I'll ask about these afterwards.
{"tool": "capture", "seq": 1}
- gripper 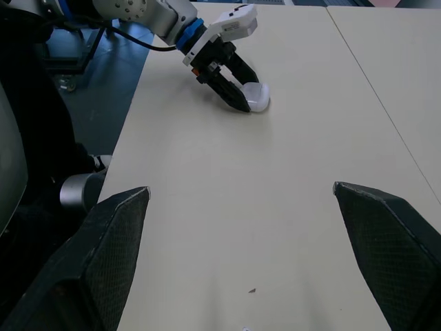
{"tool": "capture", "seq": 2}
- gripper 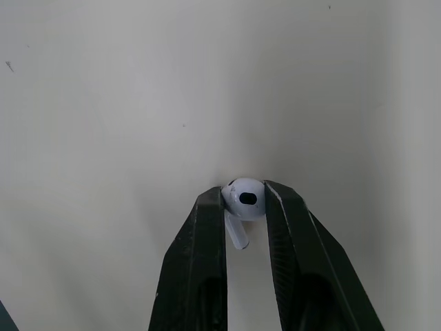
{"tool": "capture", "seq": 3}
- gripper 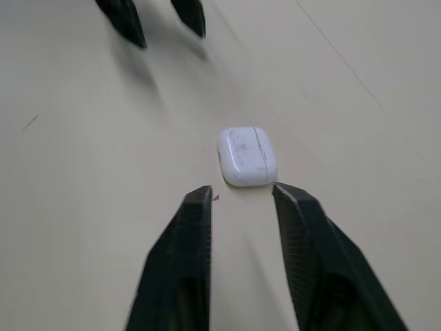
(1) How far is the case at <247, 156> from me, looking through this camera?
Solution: Approximately 19.7 centimetres.
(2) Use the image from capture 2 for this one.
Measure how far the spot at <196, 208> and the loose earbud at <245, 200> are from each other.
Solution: Approximately 2.5 centimetres.
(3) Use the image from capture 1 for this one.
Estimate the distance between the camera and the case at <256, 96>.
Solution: Approximately 37.8 centimetres.
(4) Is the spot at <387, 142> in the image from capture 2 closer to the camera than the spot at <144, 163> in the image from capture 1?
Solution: Yes.
